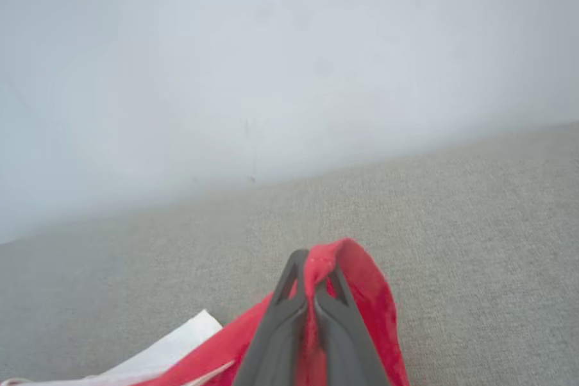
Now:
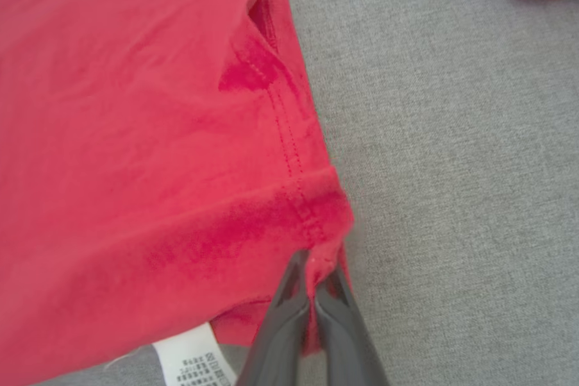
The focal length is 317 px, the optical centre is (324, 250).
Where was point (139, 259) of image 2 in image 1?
out of view
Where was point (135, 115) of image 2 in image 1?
out of view
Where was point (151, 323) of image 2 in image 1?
out of view
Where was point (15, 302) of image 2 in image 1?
out of view
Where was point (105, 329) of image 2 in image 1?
out of view
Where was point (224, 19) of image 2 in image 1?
out of view
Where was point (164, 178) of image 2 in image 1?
out of view
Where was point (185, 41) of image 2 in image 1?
out of view
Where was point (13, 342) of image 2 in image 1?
out of view
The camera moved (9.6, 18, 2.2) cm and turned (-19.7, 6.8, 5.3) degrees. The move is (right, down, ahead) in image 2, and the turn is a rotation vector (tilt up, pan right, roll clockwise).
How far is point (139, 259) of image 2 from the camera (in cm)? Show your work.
Match in image 1: out of view, so can't triangulate
Depth by eye: about 14.8 cm
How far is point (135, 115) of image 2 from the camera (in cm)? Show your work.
Match in image 1: out of view, so can't triangulate
Depth by eye: about 16.5 cm
